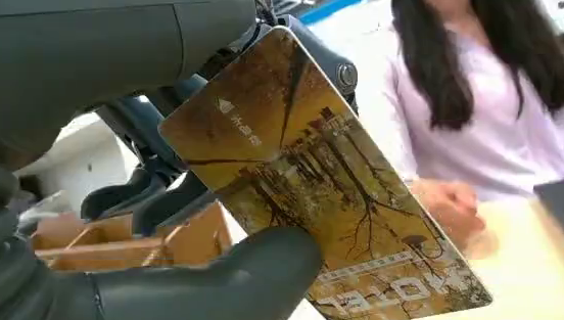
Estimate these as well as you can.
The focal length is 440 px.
From where this photo was taken, how far away is the spot at (535, 15)?
A) 2101 millimeters
B) 1167 millimeters
C) 648 millimeters
-> C
what is distance of the spot at (547, 89) to the camera
A) 221 millimeters
B) 637 millimeters
C) 375 millimeters
D) 131 millimeters
-> B
Could you estimate how far the spot at (560, 15) is from the camera?
A) 1319 millimeters
B) 375 millimeters
C) 200 millimeters
D) 703 millimeters
-> A
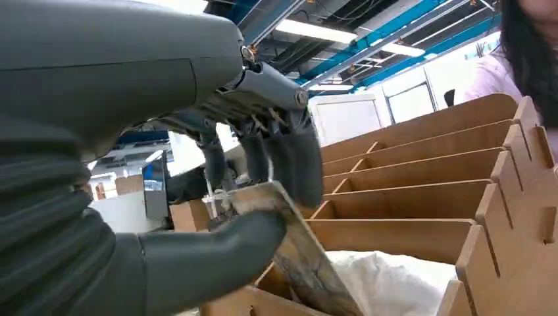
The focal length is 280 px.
From where this photo was taken, how far away is the spot at (383, 247)?
A) 136 millimeters
B) 29 millimeters
C) 63 millimeters
-> A
what is distance of the spot at (339, 264) to the camera
A) 48 millimeters
B) 81 millimeters
C) 137 millimeters
-> C
Could you estimate how far the spot at (469, 297) is from the camera?
A) 189 millimeters
B) 20 millimeters
C) 42 millimeters
D) 89 millimeters
-> D
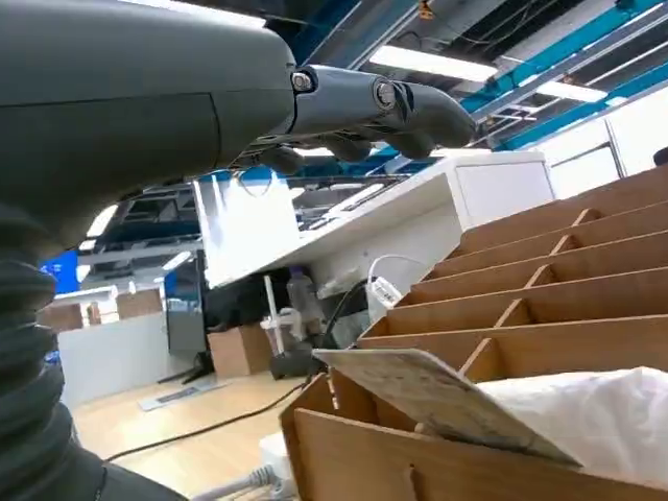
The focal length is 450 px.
From where this photo was taken, how far away is the spot at (519, 377)?
A) 163 millimeters
B) 255 millimeters
-> A
what is distance of the spot at (526, 443) to the camera
A) 365 millimeters
B) 105 millimeters
C) 56 millimeters
D) 196 millimeters
-> B
Could you estimate how far the spot at (565, 434) is from the camera?
A) 63 millimeters
B) 124 millimeters
C) 16 millimeters
D) 32 millimeters
-> B
